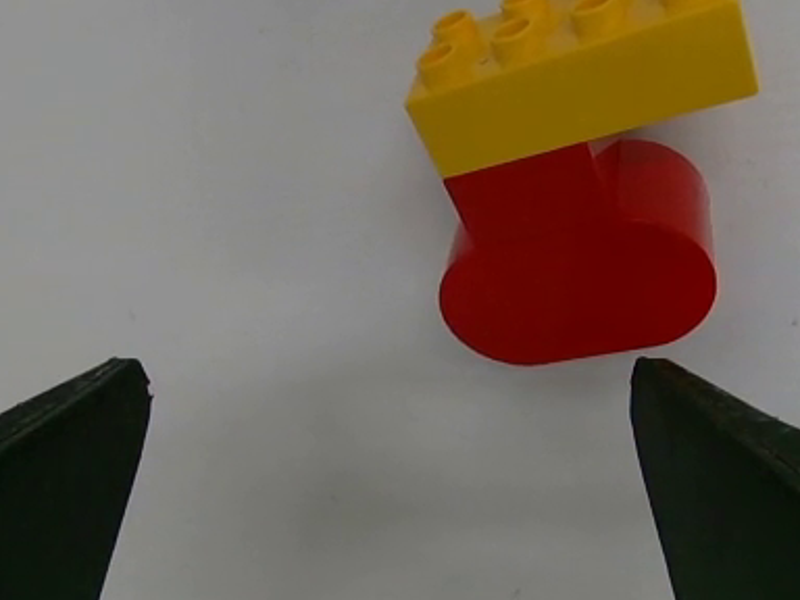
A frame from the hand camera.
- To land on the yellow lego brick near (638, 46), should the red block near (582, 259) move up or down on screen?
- up
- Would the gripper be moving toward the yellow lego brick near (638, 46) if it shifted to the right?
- yes
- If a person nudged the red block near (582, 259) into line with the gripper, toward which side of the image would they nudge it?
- left
